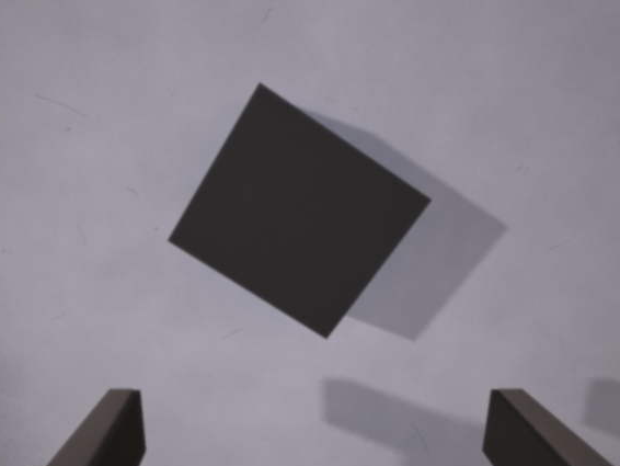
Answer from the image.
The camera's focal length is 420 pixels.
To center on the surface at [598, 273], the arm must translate right.
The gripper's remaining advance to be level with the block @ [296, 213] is 0.7 inches.
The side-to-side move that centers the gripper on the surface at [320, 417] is 0.3 inches right.
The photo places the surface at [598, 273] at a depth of 5.4 inches.
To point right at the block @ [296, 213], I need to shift 0.2 inches left and 2.0 inches up.
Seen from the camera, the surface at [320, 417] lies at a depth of 6.1 inches.
